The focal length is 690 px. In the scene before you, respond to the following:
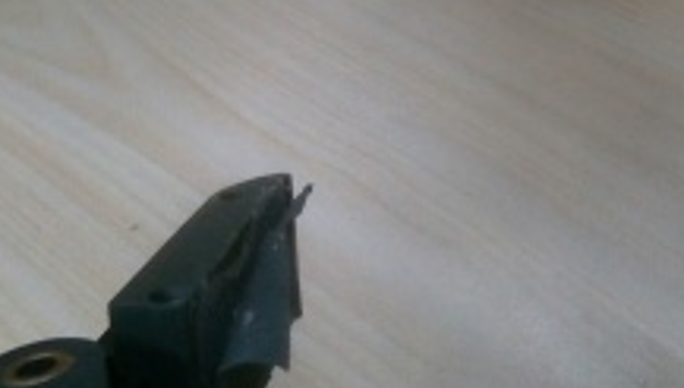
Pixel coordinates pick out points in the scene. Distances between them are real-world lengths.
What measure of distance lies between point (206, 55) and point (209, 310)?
0.396 ft

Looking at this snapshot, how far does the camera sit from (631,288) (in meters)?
0.126

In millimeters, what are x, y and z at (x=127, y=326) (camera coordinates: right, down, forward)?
(-19, 12, 67)

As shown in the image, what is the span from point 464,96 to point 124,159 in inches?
3.14

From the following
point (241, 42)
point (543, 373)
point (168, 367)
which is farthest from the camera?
point (241, 42)

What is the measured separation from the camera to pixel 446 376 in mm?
126

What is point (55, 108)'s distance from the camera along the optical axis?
0.589ft

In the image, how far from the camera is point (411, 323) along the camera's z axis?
13.3cm

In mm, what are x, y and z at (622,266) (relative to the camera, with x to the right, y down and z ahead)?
(55, 14, 128)

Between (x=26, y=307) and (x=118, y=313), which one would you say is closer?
(x=118, y=313)

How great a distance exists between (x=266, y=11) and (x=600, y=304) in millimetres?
112

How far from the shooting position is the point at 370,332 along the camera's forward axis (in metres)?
0.134

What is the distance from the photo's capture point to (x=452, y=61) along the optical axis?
0.162 meters

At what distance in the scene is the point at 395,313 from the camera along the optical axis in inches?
5.29

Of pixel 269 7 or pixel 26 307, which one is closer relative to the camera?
pixel 26 307

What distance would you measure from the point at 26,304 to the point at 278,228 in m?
0.087

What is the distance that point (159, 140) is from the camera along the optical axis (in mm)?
168

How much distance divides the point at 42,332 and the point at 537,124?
0.111 metres

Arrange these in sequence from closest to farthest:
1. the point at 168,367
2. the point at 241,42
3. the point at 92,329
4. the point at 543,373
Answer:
the point at 168,367 < the point at 543,373 < the point at 92,329 < the point at 241,42

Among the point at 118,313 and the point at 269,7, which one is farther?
the point at 269,7

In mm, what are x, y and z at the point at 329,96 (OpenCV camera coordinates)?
(-2, -23, 164)

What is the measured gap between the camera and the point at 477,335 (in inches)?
5.06
